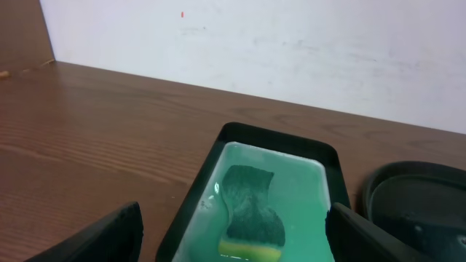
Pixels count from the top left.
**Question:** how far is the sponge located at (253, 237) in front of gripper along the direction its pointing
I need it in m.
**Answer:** About 0.093 m, forward only.

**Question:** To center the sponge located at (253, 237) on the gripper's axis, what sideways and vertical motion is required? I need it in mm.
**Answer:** You'd move 18 mm to the right and 126 mm down.

